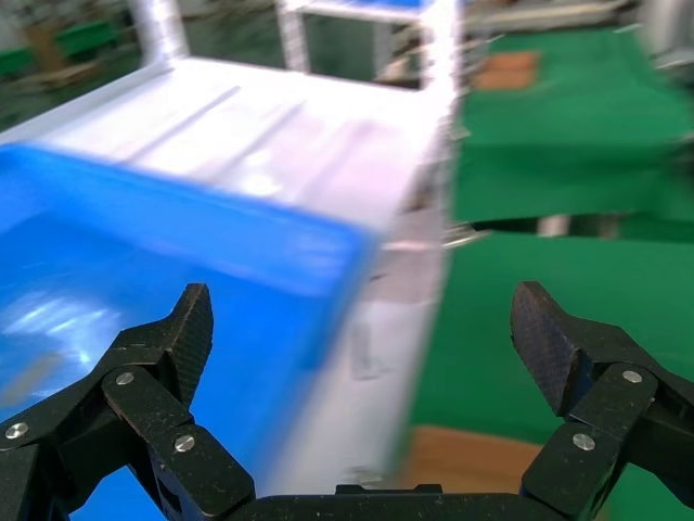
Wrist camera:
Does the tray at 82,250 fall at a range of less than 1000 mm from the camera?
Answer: Yes
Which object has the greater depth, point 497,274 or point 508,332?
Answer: point 497,274
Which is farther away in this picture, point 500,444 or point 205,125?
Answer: The more distant is point 205,125.
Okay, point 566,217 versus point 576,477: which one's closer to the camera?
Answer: Pretty sure it's point 576,477.
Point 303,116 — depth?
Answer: I'd say 645 mm.
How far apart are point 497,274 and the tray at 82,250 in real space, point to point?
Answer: Estimated: 629 mm.
